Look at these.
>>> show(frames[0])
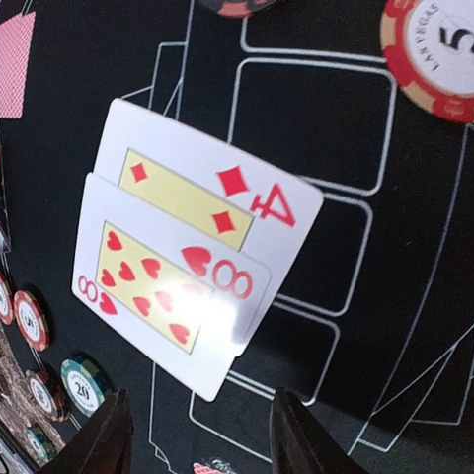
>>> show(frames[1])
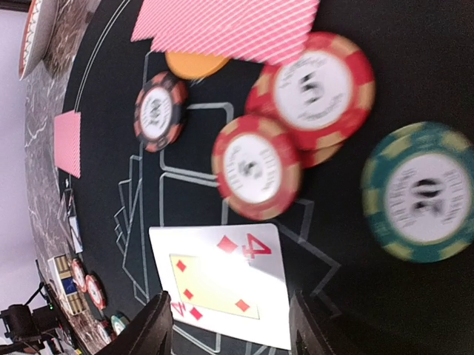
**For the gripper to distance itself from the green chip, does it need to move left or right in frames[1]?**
Left

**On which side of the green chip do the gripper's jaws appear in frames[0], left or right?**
Right

